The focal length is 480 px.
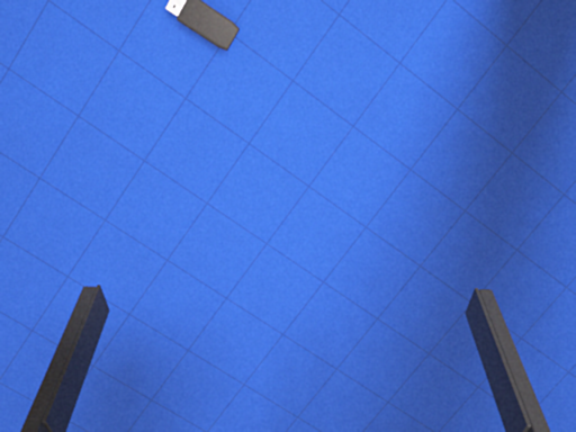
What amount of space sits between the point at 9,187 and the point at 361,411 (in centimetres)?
31.2

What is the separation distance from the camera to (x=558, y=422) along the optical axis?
0.40m

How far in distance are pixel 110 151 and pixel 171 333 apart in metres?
0.14

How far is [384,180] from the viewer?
1.123 feet

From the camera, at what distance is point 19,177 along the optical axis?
1.087ft

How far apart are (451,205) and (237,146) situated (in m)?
0.16

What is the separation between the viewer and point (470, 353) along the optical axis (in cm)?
37.7

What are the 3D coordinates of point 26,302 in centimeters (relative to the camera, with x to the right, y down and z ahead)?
(-19.2, 6.3, 35.2)

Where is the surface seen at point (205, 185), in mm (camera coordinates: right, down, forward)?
(-58, -22, 338)

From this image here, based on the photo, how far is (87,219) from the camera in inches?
13.39

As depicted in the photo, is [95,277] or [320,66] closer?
[320,66]

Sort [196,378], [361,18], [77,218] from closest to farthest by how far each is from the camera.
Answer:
[361,18], [77,218], [196,378]

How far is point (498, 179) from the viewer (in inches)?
13.61

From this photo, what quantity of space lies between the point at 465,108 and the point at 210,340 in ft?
0.82

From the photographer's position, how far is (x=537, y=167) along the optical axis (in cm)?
34.5

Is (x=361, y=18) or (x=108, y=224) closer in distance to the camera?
(x=361, y=18)

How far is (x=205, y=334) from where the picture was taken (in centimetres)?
36.4
